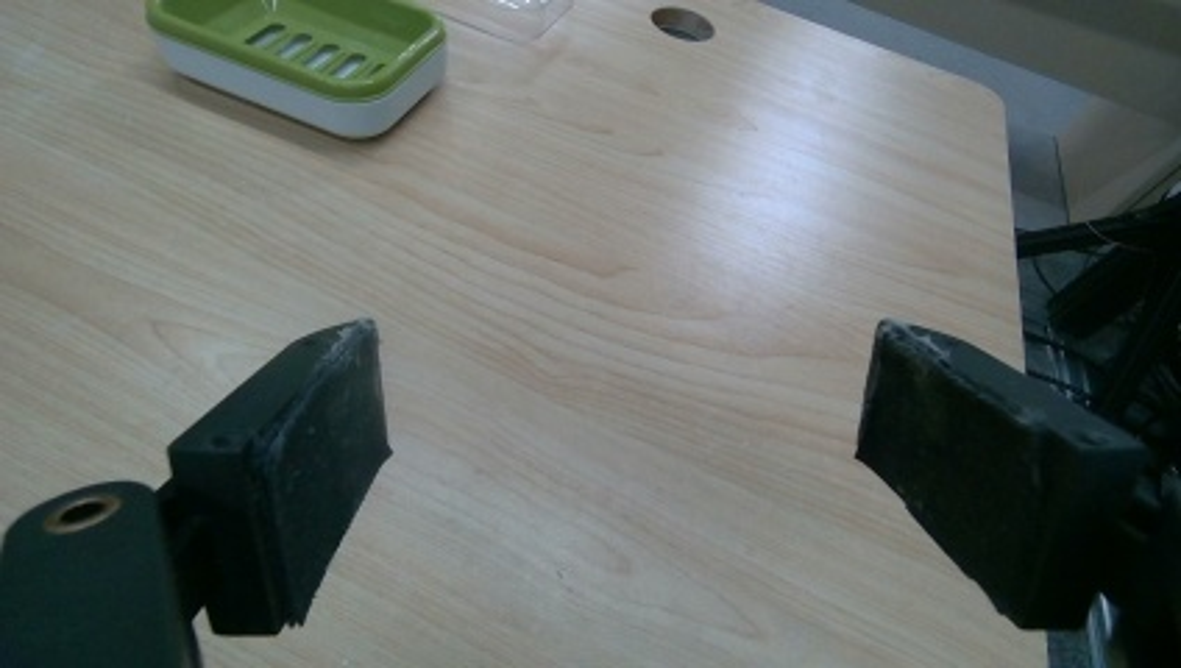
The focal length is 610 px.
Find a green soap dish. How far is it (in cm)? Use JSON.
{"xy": [227, 48], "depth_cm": 29.0}
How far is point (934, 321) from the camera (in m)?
0.307
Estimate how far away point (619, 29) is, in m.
0.433
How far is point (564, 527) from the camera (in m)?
0.213
